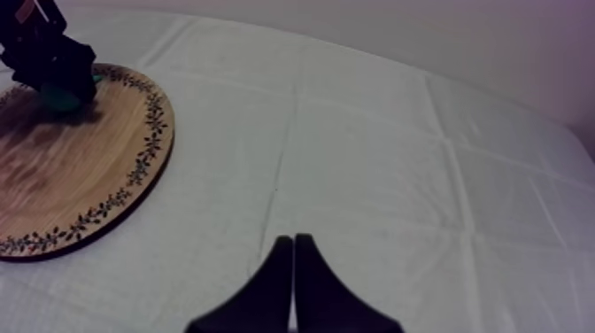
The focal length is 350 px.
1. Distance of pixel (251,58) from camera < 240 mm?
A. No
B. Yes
A. No
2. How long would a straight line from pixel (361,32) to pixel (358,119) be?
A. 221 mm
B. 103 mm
A. 221 mm
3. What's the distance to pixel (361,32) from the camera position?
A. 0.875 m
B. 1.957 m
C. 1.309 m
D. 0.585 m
D. 0.585 m
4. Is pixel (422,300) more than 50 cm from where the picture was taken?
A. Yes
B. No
B. No
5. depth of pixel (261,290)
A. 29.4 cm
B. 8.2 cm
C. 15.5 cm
B. 8.2 cm
